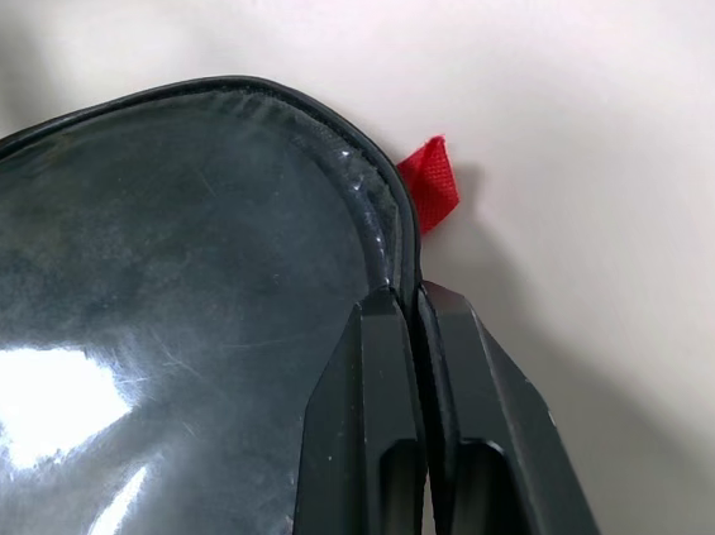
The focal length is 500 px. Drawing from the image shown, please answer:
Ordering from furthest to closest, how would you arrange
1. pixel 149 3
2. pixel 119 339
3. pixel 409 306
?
1. pixel 149 3
2. pixel 119 339
3. pixel 409 306

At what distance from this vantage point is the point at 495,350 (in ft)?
0.240

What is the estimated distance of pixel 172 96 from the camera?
0.164 m

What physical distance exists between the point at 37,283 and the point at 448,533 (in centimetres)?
13.1

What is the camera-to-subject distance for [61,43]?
23.3 cm

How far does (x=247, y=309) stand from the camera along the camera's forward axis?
11.7 centimetres

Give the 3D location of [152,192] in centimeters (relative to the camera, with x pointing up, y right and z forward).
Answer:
(2.2, -5.9, 14.4)

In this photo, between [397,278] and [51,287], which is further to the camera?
[51,287]

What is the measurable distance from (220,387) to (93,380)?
0.036 metres

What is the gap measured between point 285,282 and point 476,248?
0.197ft

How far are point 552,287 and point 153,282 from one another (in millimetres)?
107

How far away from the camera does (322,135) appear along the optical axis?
5.17 inches

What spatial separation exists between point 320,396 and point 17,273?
0.123 meters

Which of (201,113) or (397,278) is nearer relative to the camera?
(397,278)

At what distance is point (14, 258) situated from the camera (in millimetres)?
149

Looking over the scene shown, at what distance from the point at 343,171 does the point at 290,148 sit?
0.069 ft

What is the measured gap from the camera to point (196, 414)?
0.357 feet

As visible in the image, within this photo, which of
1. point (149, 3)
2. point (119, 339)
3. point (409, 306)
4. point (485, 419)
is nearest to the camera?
point (485, 419)

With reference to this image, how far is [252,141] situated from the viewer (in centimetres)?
14.2

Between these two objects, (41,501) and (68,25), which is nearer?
(41,501)

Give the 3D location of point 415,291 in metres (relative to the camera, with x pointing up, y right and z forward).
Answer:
(-0.004, 0.010, 0.090)

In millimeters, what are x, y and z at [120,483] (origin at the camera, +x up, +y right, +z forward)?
(-47, -51, 108)

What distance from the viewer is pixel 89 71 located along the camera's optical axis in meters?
0.222
